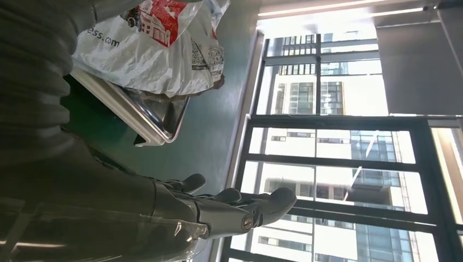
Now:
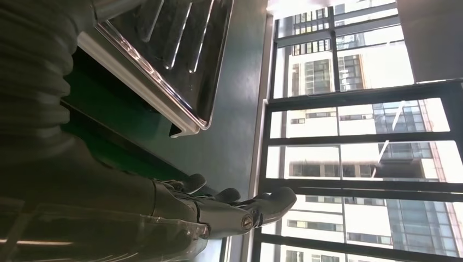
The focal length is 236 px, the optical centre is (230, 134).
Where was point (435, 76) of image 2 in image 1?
[407, 110]
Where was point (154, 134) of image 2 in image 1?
[119, 141]
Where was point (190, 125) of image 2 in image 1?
[155, 137]
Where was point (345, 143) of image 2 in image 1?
[321, 165]
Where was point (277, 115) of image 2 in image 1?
[258, 131]
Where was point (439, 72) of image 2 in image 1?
[410, 107]
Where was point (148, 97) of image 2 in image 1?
[112, 106]
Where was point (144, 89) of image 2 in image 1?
[108, 98]
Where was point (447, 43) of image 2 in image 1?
[418, 82]
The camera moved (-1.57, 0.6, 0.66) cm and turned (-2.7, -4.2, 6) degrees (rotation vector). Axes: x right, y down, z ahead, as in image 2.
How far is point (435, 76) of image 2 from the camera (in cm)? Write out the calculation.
Match in image 1: (407, 110)
Lens distortion: small
Without the rotation = (407, 110) rotated by (2.7, 4.2, -6) degrees = (433, 76)
Parallax in x = 433 - 435 = -2 px, too small to triangulate
Depth by eye ~ 173.9 cm
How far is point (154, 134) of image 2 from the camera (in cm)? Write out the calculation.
Match in image 1: (119, 141)
Lens distortion: small
Without the rotation = (119, 141) rotated by (2.7, 4.2, -6) degrees = (140, 140)
Parallax in x = 140 - 154 = -14 px
Pixels from centre = 140 - 230 = -90 px
Depth = (focal length * move right - pixels from centre * move ahead) / parallax = (236 * (-1.57) - (-90) * 0.66) / (-14) = (-370.52 - (-59.4)) / (-14) = -311.12 / (-14) = 22.2 cm
